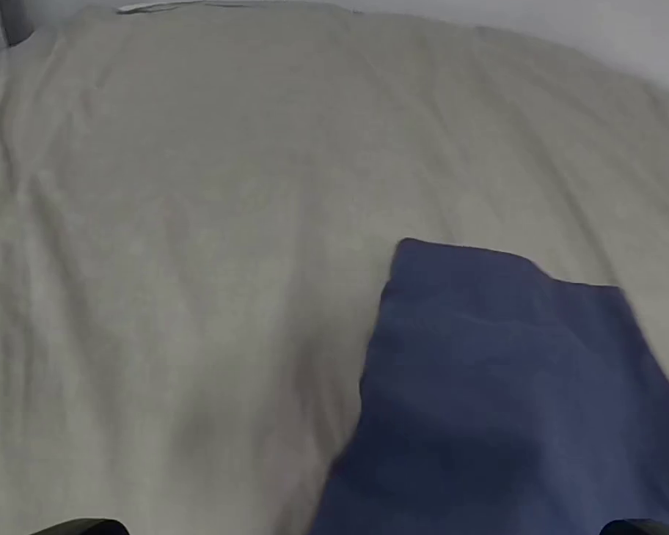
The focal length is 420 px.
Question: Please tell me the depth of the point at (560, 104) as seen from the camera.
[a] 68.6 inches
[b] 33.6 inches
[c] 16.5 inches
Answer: c

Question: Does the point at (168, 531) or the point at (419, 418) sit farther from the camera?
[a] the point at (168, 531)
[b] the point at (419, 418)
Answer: b

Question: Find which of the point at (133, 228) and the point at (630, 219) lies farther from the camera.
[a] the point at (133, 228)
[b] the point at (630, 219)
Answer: b

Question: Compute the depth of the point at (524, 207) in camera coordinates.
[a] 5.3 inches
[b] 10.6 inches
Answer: b

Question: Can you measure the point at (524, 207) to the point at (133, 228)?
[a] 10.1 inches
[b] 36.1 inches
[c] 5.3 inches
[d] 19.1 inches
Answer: a

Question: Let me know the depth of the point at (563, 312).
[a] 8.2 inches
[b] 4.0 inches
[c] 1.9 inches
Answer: a

